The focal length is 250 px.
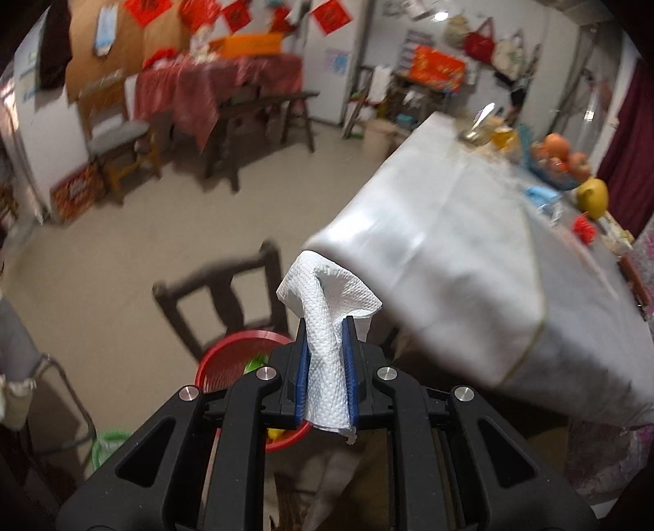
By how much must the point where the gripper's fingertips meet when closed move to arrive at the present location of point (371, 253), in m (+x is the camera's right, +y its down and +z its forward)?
(0.035, -0.042, 0.065)

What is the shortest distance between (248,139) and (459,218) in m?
2.09

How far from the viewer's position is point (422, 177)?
0.968ft

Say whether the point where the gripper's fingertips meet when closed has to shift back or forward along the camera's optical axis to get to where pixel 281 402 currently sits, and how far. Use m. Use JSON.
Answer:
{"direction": "back", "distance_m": 0.064}

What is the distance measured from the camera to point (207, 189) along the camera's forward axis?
54.37 inches

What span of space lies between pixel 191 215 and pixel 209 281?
1.00 metres

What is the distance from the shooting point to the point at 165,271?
3.161 ft

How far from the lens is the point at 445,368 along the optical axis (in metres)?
0.20

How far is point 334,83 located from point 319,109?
1.168ft

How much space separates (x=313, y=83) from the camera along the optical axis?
2.12m

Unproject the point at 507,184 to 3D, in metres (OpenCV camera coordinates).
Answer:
(0.338, -0.147, 0.370)

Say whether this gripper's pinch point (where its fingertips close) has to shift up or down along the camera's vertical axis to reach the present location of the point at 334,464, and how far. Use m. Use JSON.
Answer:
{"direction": "down", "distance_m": 0.284}

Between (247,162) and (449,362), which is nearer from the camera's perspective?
(449,362)

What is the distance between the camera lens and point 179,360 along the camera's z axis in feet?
2.41

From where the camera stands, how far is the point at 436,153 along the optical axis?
379 mm

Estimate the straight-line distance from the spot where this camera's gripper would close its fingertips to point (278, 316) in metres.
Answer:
0.47

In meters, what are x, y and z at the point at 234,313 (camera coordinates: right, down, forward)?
(-0.194, 0.105, 0.494)

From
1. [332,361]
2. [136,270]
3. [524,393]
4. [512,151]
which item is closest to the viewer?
[332,361]

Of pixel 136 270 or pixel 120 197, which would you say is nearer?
pixel 136 270

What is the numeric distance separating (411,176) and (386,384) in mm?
279

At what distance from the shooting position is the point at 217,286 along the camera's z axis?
0.44 meters

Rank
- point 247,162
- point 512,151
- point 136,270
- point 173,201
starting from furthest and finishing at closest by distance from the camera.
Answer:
point 247,162 > point 173,201 > point 136,270 > point 512,151

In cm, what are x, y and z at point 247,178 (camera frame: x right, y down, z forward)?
(-51.5, -54.3, 150.3)

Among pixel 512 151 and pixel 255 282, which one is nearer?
pixel 512 151

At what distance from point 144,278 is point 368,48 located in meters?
2.72

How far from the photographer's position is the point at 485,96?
166.3 centimetres

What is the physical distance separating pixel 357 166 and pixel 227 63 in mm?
1186
